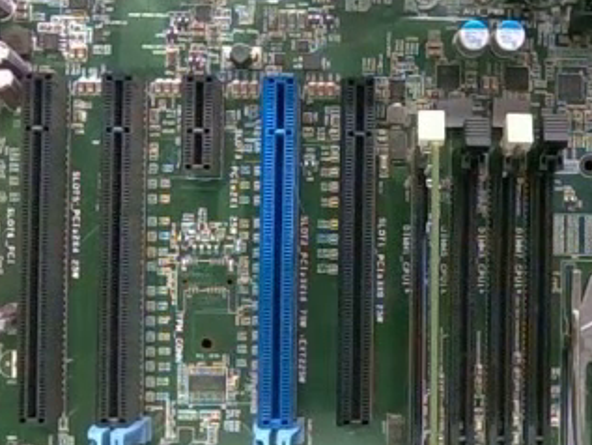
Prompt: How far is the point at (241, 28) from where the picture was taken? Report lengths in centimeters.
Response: 20.4 centimeters

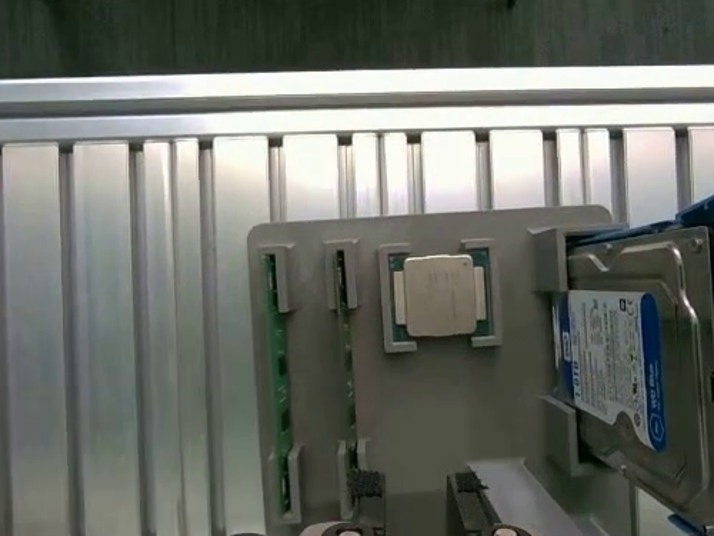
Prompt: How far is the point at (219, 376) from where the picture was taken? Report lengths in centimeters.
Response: 32.2 centimeters

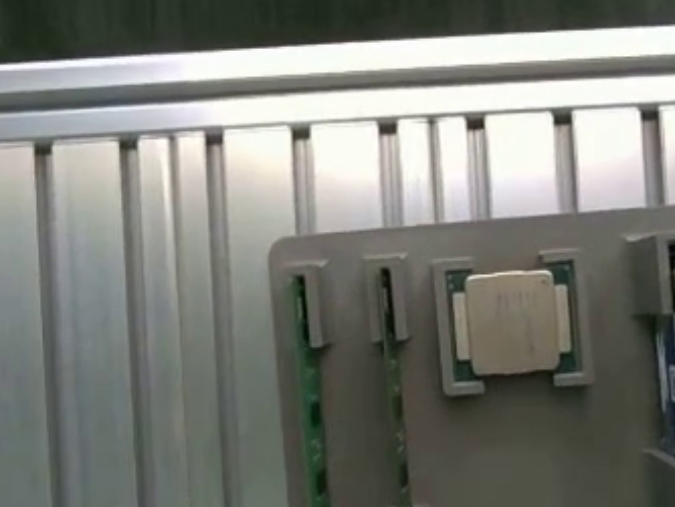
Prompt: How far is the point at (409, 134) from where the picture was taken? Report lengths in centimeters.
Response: 36.7 centimeters

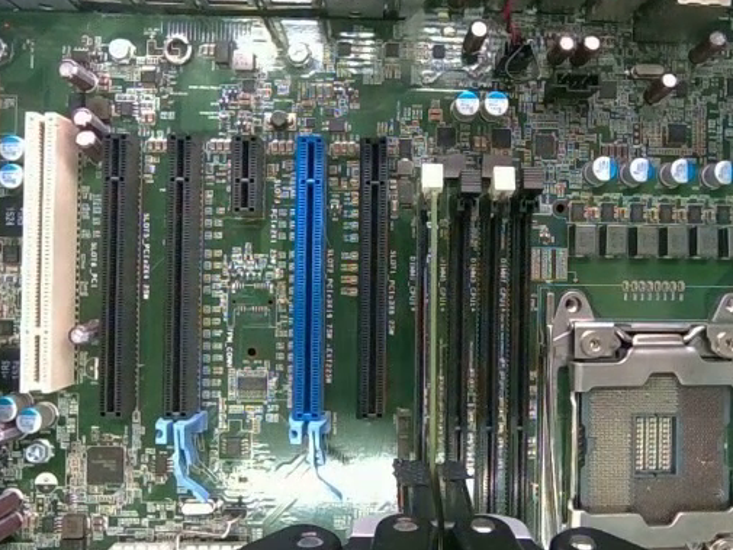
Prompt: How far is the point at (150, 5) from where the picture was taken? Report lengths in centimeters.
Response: 18.9 centimeters

